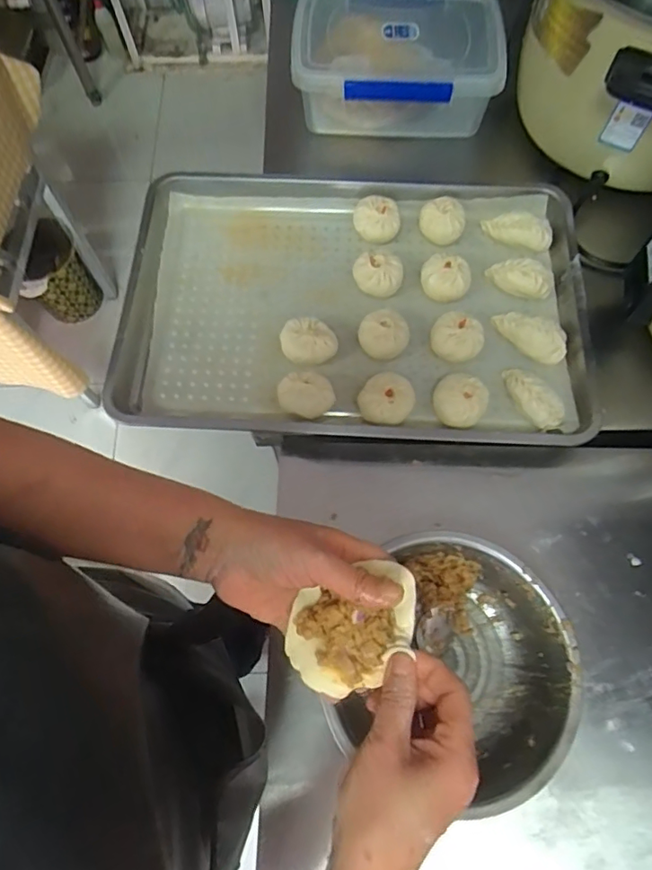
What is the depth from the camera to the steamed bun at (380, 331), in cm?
67.5
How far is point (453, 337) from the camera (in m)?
0.659
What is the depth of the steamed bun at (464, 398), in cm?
64.0
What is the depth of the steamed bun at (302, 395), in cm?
64.5
